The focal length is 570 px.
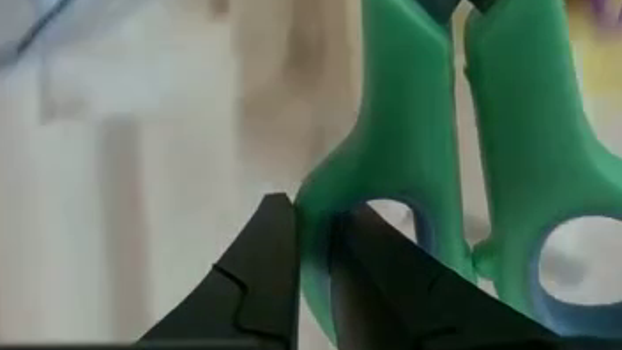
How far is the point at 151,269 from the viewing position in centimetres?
27.7

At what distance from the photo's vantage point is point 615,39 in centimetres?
26.9

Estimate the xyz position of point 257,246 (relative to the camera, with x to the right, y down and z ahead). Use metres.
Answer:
(-0.008, 0.010, 0.083)

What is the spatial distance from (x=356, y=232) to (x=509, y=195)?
2.9 centimetres

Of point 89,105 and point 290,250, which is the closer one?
point 290,250

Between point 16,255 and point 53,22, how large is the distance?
110 mm

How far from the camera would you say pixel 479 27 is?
89mm

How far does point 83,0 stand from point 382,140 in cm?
20.4

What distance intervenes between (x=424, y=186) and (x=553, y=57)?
2.8 centimetres

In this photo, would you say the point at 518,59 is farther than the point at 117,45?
No

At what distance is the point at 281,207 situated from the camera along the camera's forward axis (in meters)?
0.100

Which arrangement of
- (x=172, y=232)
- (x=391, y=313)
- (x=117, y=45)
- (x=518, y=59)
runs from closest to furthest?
1. (x=391, y=313)
2. (x=518, y=59)
3. (x=117, y=45)
4. (x=172, y=232)

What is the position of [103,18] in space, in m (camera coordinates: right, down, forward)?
(-0.094, -0.071, 0.251)

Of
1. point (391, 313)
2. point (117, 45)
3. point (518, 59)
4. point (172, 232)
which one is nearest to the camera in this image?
point (391, 313)

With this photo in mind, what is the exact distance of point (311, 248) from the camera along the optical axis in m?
0.100

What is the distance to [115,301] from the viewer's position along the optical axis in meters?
0.277

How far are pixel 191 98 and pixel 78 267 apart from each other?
97 mm

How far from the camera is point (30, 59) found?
249 mm

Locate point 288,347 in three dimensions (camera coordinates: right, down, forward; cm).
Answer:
(-0.2, 1.8, 6.2)

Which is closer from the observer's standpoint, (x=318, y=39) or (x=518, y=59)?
(x=518, y=59)

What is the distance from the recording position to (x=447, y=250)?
0.102 m

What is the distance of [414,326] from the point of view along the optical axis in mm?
64
